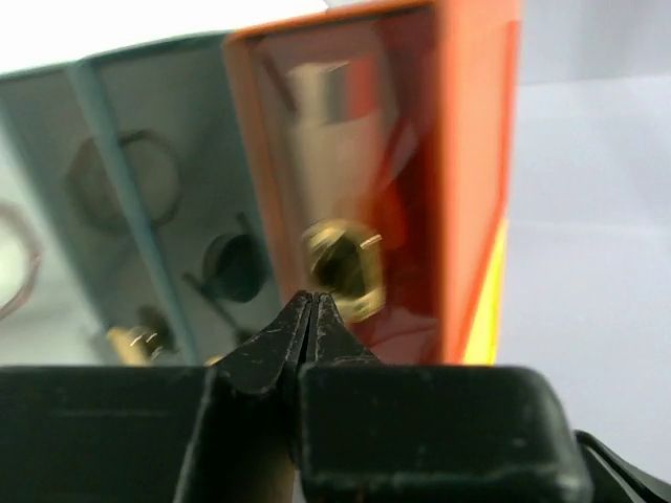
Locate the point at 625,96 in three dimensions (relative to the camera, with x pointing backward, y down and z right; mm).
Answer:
(-660, -257, 483)

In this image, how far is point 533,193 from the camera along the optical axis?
719 mm

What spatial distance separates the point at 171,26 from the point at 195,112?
0.674 feet

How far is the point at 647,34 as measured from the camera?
529 mm

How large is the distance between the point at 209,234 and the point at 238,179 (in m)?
0.038

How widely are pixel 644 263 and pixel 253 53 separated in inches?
29.37

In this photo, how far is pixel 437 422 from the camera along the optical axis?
3.1 cm

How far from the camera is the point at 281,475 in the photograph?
70mm

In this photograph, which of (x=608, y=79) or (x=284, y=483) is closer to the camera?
(x=284, y=483)

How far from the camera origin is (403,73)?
119 mm

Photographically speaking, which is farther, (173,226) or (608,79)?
(608,79)

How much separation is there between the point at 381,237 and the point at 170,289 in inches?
5.27

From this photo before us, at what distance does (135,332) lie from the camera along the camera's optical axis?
10.07 inches

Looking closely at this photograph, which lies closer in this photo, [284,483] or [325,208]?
[284,483]

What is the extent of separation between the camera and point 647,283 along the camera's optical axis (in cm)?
65.0

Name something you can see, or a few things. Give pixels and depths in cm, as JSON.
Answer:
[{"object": "beige tube", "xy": [333, 126], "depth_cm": 13.2}]

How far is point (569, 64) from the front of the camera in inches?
24.74

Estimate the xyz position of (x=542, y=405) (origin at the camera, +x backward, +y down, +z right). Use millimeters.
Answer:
(-32, 12, 17)
